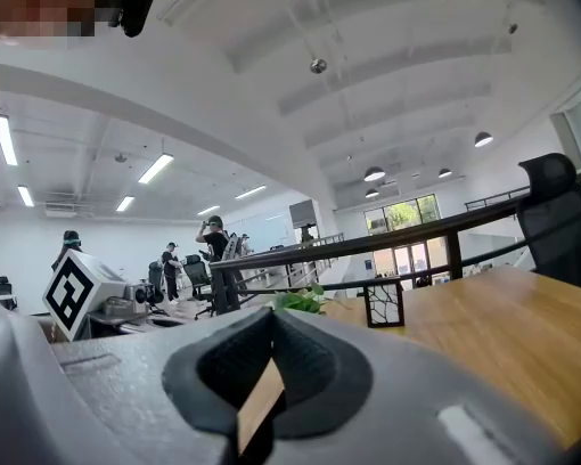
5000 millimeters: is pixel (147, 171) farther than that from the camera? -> no
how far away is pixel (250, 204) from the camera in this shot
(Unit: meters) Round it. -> About 5.91 meters from the camera.
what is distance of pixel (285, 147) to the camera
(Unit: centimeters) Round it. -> Roughly 304 centimeters.
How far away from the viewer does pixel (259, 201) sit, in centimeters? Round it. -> 585 centimeters from the camera.
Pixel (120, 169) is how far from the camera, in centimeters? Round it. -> Roughly 273 centimeters.
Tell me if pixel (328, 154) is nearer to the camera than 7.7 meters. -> yes
